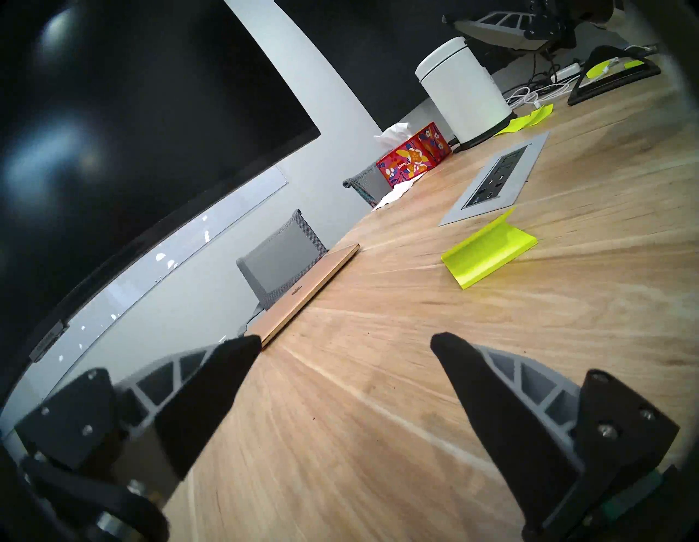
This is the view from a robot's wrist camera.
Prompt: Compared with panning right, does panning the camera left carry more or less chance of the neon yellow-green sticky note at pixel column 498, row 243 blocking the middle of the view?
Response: less

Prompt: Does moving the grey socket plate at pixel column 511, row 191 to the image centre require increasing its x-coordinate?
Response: no

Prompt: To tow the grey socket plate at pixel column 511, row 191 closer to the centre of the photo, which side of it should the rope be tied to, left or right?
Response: left

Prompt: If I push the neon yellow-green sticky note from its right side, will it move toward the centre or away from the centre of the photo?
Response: toward the centre

